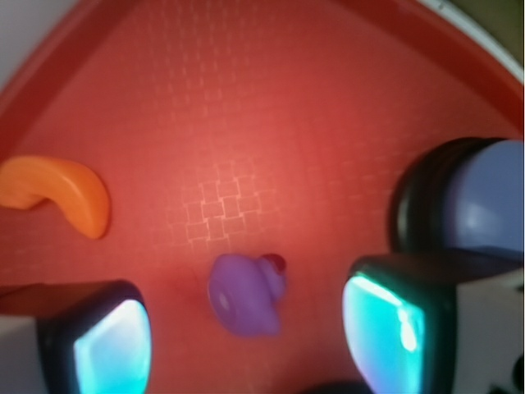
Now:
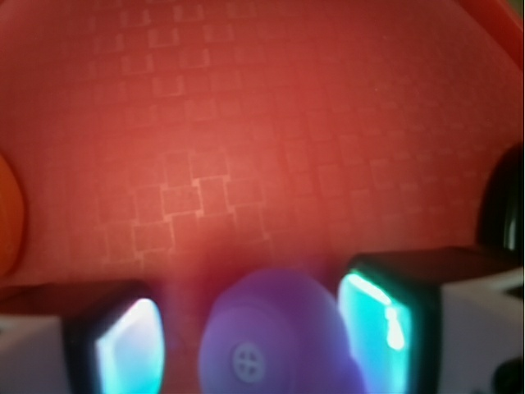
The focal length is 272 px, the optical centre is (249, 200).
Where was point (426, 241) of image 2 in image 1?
[346, 217]
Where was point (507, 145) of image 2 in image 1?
[419, 150]
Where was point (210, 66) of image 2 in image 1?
[208, 115]
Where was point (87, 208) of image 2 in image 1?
[142, 201]
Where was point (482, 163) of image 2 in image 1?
[394, 165]
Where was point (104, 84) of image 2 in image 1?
[149, 130]
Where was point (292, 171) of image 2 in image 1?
[257, 176]
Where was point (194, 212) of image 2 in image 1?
[200, 201]
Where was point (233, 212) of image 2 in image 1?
[222, 201]
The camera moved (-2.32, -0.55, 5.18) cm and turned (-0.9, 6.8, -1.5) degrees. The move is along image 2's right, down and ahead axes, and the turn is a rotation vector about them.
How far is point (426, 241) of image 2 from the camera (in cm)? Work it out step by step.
Match in image 1: (346, 217)
Lens distortion: too large to triangulate
Depth by eye ≈ 7.9 cm
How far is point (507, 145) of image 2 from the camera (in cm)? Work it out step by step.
Match in image 1: (419, 150)
Lens distortion: too large to triangulate
Depth by eye ≈ 8.8 cm
